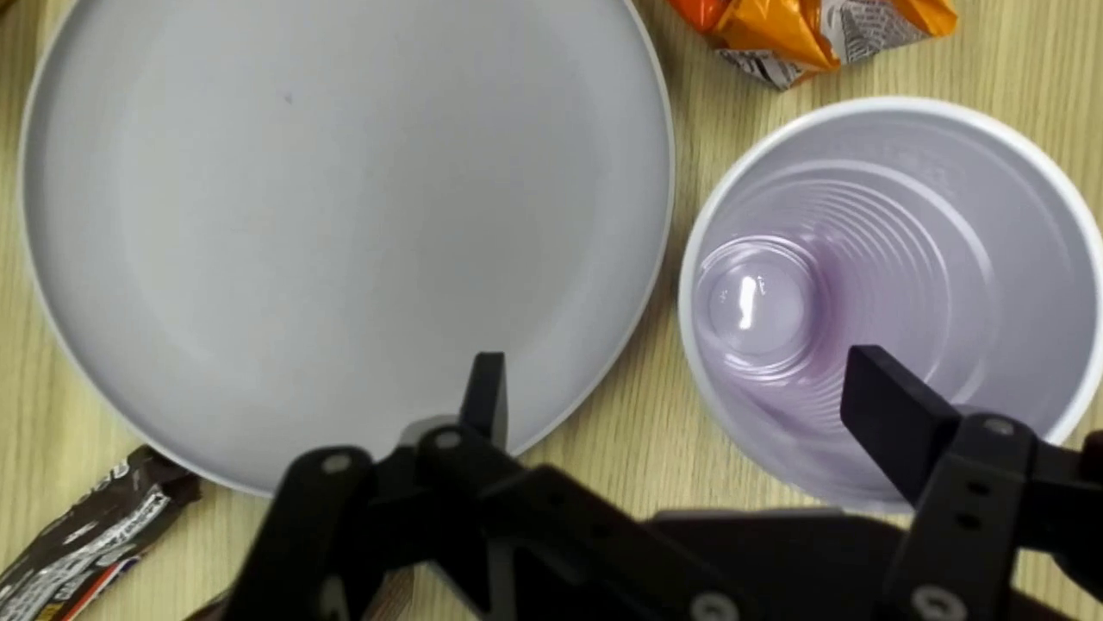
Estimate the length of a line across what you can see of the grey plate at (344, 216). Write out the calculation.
Physical size ≈ 25.7 cm
Edges: (28, 248), (664, 248)
Size in the image = 664 - 28 = 636 px
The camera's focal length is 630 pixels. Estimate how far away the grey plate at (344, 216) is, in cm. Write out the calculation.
Distance from the camera = focal length * physical size / size in the image = 630 * 25.7 / 636 = 25.5 cm
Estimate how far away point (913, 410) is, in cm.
12.6
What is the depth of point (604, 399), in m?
0.259
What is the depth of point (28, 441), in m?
0.272
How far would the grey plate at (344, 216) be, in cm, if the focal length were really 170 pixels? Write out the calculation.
Distance from the camera = focal length * physical size / size in the image = 170 * 25.7 / 636 = 6.9 cm
